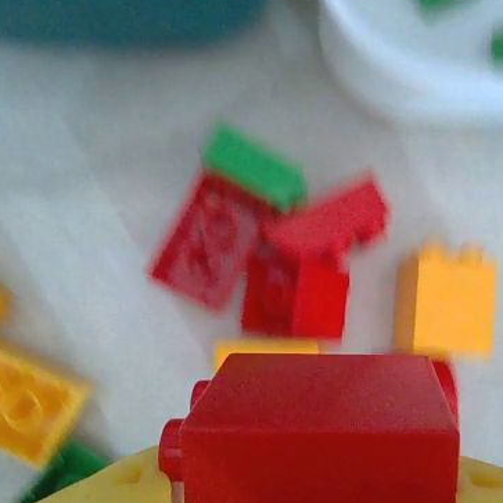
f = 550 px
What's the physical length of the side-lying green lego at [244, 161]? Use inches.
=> 1.6 in
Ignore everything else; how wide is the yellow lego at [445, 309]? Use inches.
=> 1.5 in
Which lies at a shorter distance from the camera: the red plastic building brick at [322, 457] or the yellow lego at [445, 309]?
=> the red plastic building brick
